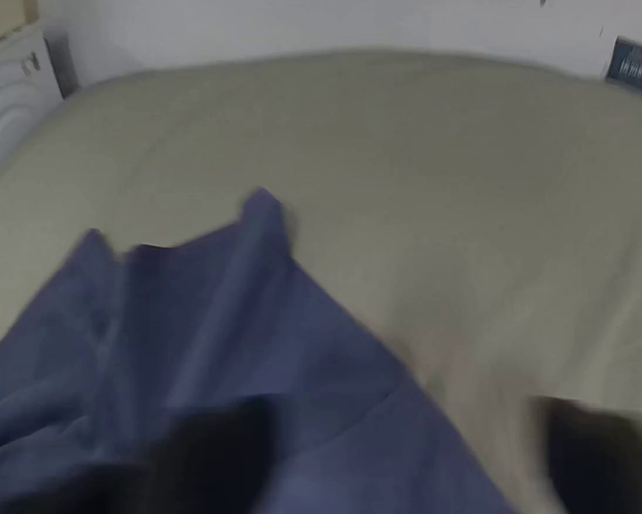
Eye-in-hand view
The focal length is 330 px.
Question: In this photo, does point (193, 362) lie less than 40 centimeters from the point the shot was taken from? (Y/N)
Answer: Y

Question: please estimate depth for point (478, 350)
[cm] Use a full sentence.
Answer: Point (478, 350) appears at a camera distance of 17.2 centimeters.

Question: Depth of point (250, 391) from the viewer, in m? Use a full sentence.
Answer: The estimated depth of point (250, 391) from the camera is 0.179 meters.

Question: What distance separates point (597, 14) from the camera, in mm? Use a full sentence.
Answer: Along the camera's viewing axis, point (597, 14) is 452 millimeters out.

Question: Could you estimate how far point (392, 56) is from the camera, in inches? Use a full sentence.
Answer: Measured from the camera, point (392, 56) is 23.6 inches away.

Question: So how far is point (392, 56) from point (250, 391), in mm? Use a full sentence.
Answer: From point (392, 56) to point (250, 391) it is 666 millimeters.

